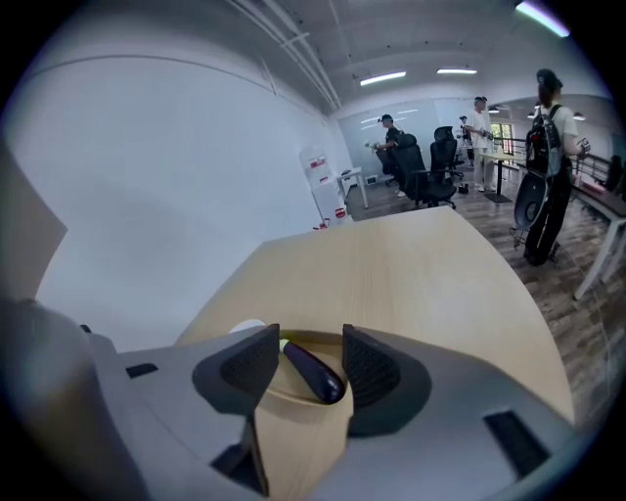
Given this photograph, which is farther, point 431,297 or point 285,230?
point 285,230

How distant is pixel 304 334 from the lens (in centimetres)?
27.1

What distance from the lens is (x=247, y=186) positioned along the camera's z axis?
832mm

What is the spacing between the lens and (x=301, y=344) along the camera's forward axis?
10.51 inches

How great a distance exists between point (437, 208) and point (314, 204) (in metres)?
1.377

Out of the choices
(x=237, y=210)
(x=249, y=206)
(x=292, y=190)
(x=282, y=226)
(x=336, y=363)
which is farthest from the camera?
(x=292, y=190)

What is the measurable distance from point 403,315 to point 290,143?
68.96 inches

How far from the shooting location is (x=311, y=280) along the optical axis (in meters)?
0.427

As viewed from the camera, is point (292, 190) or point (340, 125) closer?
point (292, 190)

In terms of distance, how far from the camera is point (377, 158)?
3.592 meters

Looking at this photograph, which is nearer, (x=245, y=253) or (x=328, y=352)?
(x=328, y=352)

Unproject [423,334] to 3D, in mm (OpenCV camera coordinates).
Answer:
(187, 140, 195)

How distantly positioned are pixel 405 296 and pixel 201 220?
783 millimetres

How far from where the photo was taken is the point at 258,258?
707mm

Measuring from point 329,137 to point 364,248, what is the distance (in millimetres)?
3764

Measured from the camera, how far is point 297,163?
1466mm

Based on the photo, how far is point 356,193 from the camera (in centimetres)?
381.5

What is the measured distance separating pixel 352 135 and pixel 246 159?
3990 millimetres

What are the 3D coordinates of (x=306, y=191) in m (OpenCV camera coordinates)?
(-0.065, -0.669, 1.574)

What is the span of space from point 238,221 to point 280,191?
522 millimetres

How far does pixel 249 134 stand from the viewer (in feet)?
2.808

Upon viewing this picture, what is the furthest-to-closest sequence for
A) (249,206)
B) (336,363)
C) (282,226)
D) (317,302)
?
(282,226), (249,206), (317,302), (336,363)

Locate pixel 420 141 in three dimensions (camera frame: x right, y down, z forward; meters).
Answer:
(3.002, -3.070, 2.995)
